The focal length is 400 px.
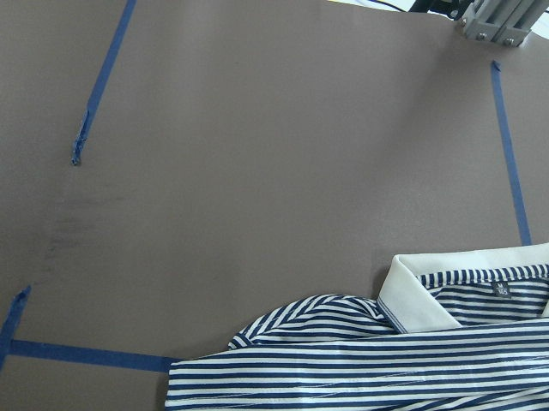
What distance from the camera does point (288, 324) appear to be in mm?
294

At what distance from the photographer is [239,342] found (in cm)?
28.2

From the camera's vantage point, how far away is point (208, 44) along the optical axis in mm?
407

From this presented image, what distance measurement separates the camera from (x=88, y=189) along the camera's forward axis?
1.065ft

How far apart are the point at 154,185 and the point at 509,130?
35.1 centimetres

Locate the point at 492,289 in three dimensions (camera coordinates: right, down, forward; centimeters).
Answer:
(17.5, 6.6, 32.1)

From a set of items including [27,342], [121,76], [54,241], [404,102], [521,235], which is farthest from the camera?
[404,102]

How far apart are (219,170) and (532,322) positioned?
0.282 m

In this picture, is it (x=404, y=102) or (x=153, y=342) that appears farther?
(x=404, y=102)

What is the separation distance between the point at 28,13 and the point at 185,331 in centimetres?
35.8

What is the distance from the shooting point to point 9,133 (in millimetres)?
339

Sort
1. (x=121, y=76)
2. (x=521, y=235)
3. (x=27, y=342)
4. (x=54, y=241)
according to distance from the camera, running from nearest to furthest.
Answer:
1. (x=27, y=342)
2. (x=54, y=241)
3. (x=521, y=235)
4. (x=121, y=76)

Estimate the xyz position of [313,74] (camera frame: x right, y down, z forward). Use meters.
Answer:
(0.039, -0.136, 0.406)

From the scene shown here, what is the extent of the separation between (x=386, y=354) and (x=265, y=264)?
0.110 m

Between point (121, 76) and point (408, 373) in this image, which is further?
point (121, 76)

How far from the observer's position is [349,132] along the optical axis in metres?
0.379

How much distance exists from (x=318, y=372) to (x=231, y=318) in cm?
7.3

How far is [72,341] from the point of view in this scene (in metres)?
0.275

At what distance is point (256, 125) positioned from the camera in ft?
1.215

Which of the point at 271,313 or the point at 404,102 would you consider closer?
the point at 271,313

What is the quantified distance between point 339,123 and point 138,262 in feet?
0.722

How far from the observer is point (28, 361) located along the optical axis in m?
0.267

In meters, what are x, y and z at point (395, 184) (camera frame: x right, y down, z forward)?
(0.109, -0.021, 0.359)
